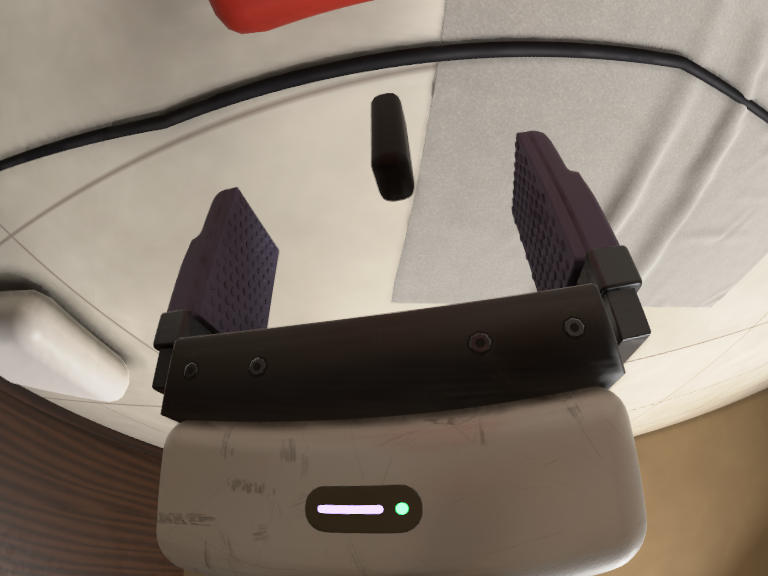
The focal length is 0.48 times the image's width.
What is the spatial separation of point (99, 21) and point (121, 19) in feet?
0.057

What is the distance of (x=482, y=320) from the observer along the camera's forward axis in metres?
0.065

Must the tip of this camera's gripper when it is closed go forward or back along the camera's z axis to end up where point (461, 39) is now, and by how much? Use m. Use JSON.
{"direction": "forward", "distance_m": 0.044}

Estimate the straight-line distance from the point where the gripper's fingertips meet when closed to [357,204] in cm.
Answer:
15.8

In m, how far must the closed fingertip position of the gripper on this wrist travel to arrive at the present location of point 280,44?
0.128

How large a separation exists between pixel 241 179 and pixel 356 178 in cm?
8.7

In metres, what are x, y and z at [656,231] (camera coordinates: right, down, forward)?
(0.272, -0.056, 0.295)

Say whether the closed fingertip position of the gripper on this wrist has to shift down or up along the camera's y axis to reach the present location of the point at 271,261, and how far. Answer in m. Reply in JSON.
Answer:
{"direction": "down", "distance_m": 0.022}

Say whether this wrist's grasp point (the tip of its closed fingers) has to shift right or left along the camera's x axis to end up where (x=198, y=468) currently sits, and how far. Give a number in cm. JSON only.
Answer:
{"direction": "left", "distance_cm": 3.5}

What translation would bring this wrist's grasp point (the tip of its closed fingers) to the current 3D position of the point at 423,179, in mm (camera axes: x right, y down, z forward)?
(30, -46, 132)

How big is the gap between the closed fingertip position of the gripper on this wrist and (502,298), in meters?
0.073

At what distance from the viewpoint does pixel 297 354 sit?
0.228 feet

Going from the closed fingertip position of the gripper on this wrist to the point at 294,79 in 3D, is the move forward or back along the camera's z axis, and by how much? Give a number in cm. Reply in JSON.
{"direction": "forward", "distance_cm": 5.6}

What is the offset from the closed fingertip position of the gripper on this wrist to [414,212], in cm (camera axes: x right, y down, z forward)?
(2.5, -2.7, 16.0)

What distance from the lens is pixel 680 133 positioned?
20.6cm

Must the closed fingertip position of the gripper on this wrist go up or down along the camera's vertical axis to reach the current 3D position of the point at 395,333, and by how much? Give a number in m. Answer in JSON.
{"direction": "down", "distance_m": 0.041}

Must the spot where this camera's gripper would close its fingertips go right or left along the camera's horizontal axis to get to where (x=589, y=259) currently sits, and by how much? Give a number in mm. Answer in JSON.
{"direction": "right", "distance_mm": 47}

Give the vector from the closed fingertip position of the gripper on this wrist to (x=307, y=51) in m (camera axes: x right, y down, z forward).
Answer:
(-0.043, -0.102, 0.050)

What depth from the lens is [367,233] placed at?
30.8 cm
